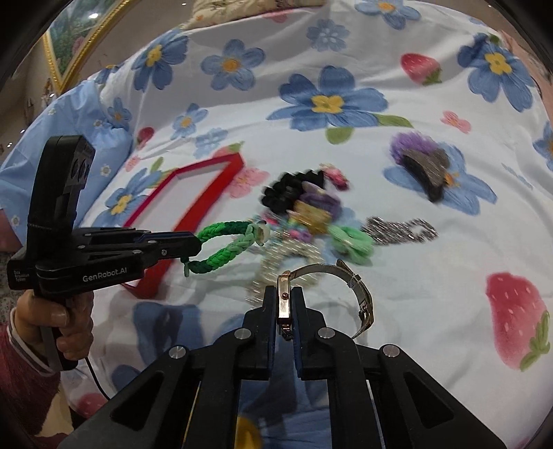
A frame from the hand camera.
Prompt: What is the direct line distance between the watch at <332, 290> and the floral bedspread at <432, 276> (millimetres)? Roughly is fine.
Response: 95 millimeters

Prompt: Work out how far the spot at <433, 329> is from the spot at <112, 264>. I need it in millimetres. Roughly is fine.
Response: 225 millimeters

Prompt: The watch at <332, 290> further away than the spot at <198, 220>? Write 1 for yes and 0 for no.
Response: 0

